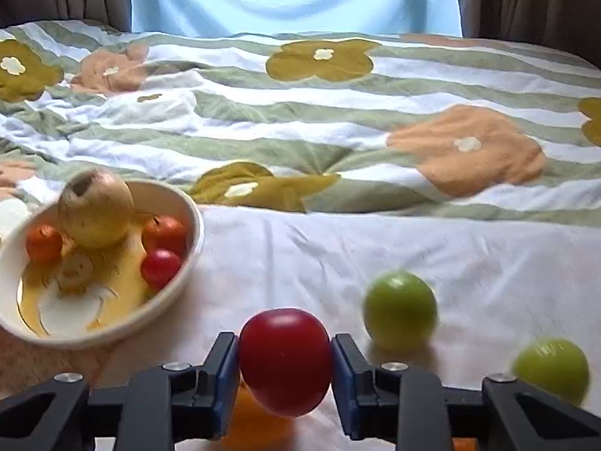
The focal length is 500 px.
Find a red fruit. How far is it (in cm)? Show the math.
Location: (283, 348)
Edge pixels: (285, 309), (285, 416)
Size in pixels = 416 - 309 = 107 px
True size ≈ 3.0 cm
Depth = focal length * true size / size in pixels = 500 * 3.0 / 107 = 14.0 cm
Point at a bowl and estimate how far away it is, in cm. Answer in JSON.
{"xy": [154, 198], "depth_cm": 46.3}
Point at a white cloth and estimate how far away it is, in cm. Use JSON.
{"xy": [508, 285], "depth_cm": 36.4}
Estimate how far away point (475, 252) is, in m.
0.396
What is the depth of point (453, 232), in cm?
42.3
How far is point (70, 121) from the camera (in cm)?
111.1
